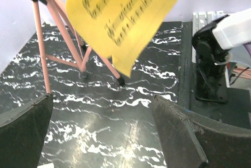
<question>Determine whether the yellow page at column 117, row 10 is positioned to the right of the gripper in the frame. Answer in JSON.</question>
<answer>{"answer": true}</answer>
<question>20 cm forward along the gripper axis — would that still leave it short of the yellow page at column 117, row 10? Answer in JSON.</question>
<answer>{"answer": false}</answer>
